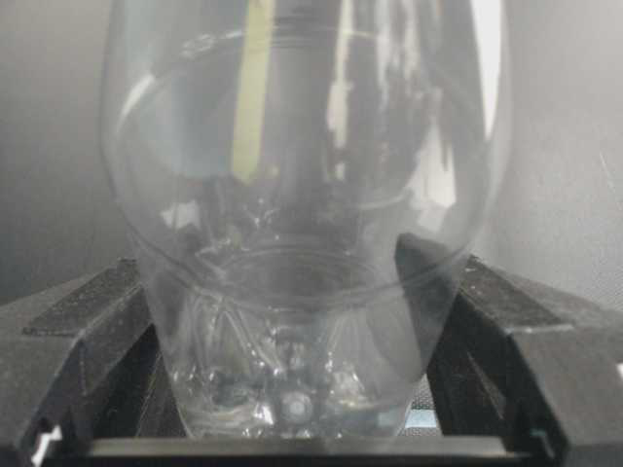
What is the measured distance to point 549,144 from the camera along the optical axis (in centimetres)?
20.4

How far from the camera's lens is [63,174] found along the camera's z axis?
0.19 meters

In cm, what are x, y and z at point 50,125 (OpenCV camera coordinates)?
(-7.8, -3.3, 19.3)

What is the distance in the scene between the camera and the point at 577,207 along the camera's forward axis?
7.85 inches

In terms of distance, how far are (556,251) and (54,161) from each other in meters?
0.16

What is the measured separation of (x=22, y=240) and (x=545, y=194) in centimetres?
16.4

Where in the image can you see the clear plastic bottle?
(302, 194)

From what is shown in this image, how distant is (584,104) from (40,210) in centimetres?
17.8

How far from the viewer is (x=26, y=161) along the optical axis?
190 mm

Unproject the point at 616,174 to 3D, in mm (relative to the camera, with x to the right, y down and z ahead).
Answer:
(103, -18, 201)

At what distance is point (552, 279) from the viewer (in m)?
0.20

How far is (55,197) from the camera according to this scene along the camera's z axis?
7.40 inches

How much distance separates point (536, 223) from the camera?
0.20 m

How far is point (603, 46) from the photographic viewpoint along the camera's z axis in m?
0.21
